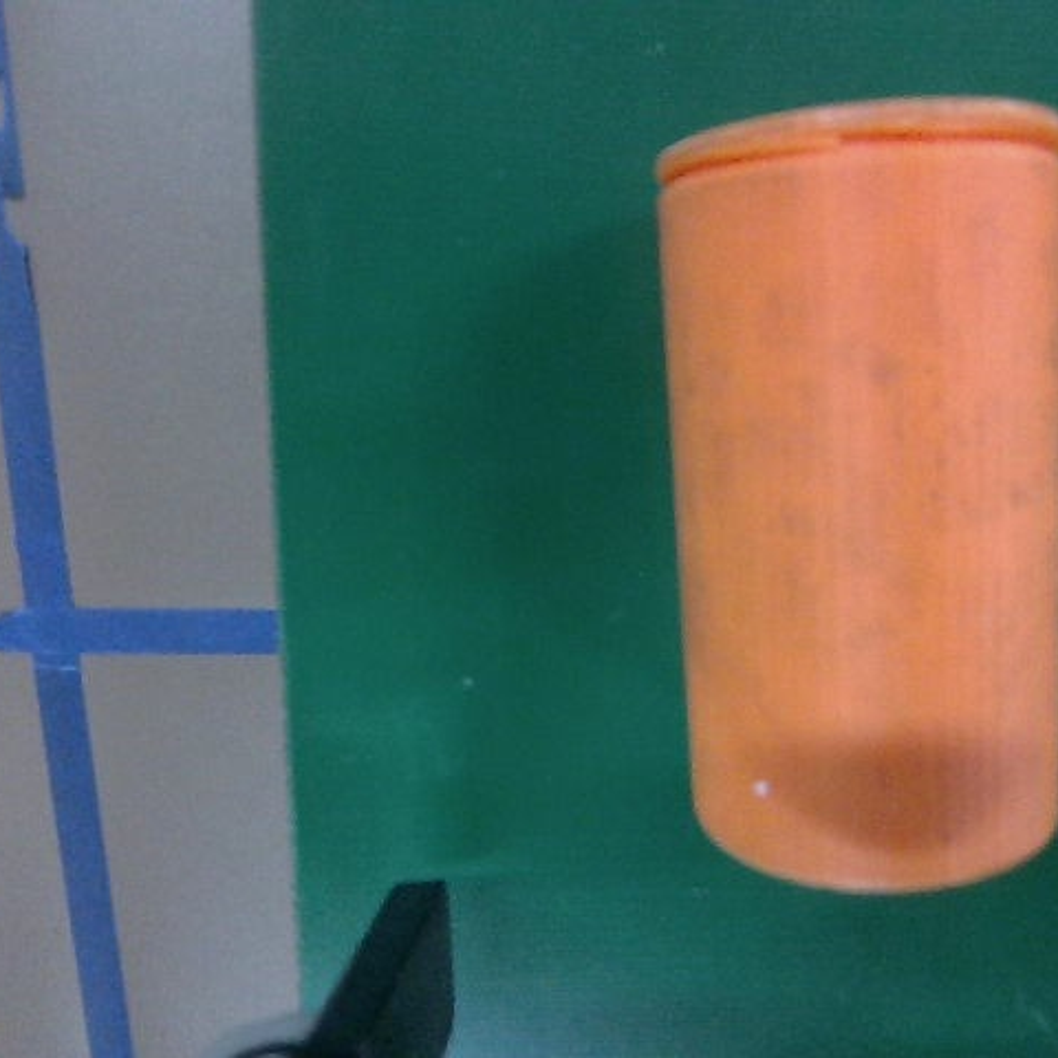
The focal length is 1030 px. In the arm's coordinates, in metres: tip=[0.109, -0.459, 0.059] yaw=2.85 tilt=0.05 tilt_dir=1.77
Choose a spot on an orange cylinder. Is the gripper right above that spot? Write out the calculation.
Orange cylinder: pixel (862, 254)
Spot straight below the gripper: (754, 898)
Offset right in the picture: about 0.009 m
Offset up in the picture: about 0.093 m
Picture right, in the arm's axes = (cos(yaw), sin(yaw)) = (cos(2.85), sin(2.85)) = (-0.958, 0.287)
Picture up, in the arm's axes = (-sin(yaw), cos(yaw)) = (-0.287, -0.958)
Move = offset right * picture right + offset up * picture up = 0.009 * (-0.958, 0.287) + 0.093 * (-0.287, -0.958) = (-0.035, -0.087) m
Target = tip + move = (0.109, -0.459) + (-0.035, -0.087) = (0.074, -0.546) m
Length of the move = sqrt((-0.035)^2 + (-0.087)^2) = 0.094 m
Lined up (within 0.02 m)? 0.094 >= 0.02, so no
